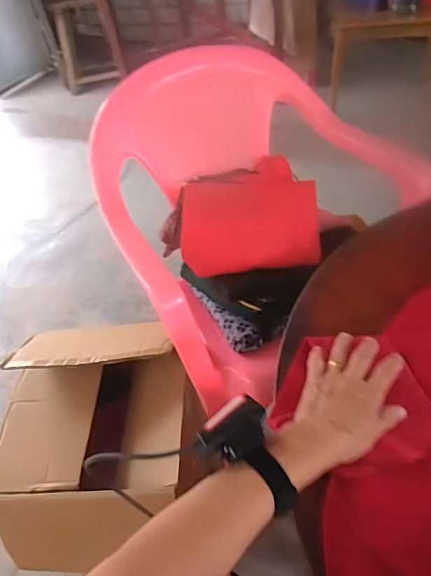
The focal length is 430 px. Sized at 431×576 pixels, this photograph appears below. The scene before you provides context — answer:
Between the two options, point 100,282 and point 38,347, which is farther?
point 100,282

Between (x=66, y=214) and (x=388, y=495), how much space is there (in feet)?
5.336

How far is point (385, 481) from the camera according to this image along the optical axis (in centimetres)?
41.2

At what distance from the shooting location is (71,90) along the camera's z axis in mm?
2319

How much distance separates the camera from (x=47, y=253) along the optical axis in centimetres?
155.1

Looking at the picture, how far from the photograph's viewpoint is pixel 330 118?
0.834 meters

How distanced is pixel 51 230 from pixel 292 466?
1.540 m

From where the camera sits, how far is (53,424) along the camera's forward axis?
73.6 centimetres

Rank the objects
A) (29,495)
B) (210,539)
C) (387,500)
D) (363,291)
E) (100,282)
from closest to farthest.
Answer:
(210,539)
(387,500)
(363,291)
(29,495)
(100,282)

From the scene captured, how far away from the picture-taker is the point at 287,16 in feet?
5.733

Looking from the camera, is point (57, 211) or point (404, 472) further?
point (57, 211)

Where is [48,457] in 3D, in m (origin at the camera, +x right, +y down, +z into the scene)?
(-0.277, 0.281, 0.710)

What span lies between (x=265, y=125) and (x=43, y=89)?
6.608ft

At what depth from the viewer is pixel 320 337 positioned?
20.75 inches

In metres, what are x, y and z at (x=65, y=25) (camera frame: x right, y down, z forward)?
(-0.761, -1.329, 2.170)

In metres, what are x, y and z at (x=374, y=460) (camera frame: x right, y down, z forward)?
(0.157, 0.170, 0.423)

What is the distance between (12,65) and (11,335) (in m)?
1.755

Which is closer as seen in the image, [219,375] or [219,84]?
[219,375]

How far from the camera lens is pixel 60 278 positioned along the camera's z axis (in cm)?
144.5

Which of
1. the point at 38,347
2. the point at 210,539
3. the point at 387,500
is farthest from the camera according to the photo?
the point at 38,347

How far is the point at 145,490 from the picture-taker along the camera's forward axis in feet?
2.336

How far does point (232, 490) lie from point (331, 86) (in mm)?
1784

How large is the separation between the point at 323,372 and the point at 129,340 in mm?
425
